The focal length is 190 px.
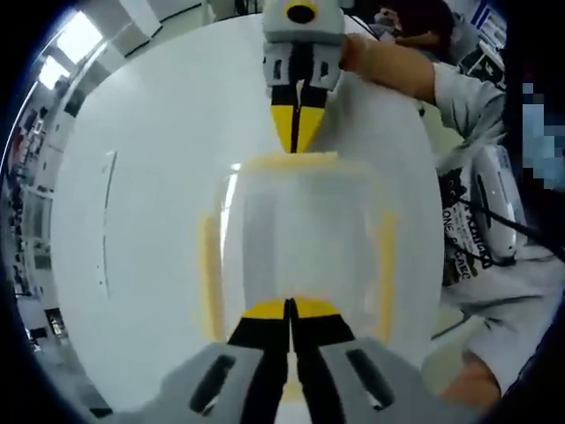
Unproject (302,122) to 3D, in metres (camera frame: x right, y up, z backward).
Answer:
(0.012, 0.074, -0.143)

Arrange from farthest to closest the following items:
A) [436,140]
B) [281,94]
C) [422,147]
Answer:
1. [436,140]
2. [422,147]
3. [281,94]

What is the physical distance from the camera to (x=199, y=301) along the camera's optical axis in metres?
0.193

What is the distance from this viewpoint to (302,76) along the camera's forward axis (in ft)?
0.499

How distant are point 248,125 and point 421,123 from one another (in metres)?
0.269

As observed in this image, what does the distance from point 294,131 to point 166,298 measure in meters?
0.257

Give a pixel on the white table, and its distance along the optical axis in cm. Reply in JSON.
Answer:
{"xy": [150, 177], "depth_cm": 22.2}

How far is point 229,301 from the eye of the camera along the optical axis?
0.630 feet

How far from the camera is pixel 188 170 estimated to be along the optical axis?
8.64 inches

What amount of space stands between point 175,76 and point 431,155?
0.494 m

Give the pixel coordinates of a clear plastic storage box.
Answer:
[300,234]

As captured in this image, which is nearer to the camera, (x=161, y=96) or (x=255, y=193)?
(x=255, y=193)

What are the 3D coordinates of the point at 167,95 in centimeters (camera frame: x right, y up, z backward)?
(-23.0, 22.1, -24.9)

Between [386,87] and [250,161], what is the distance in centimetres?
25.7

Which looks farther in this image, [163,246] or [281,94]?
[163,246]

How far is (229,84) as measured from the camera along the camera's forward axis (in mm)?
241

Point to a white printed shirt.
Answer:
(507,287)

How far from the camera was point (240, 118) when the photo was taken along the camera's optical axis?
227 millimetres

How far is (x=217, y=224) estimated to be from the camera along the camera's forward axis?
20.6 centimetres

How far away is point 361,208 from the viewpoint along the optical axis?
202mm
